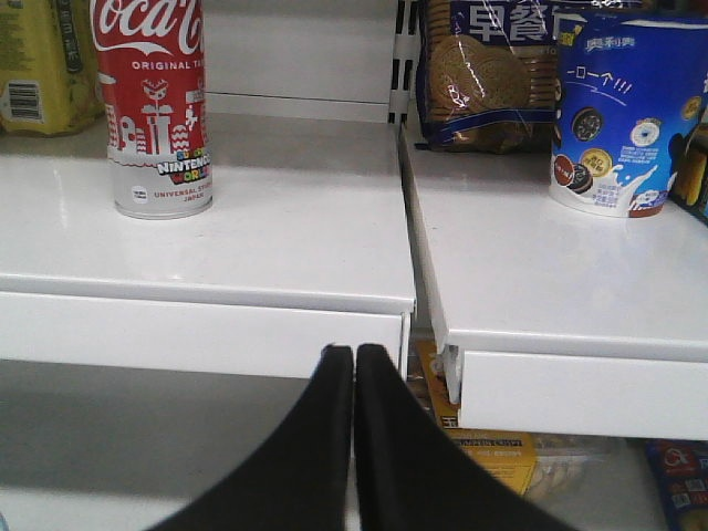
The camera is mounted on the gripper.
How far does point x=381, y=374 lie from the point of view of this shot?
0.100 m.
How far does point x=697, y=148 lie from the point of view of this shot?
0.319 m.
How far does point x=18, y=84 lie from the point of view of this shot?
0.399 m.
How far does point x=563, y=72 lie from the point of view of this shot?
0.308 m.
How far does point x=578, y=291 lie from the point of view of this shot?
0.234 m.
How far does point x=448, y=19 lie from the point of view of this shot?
0.403 m.
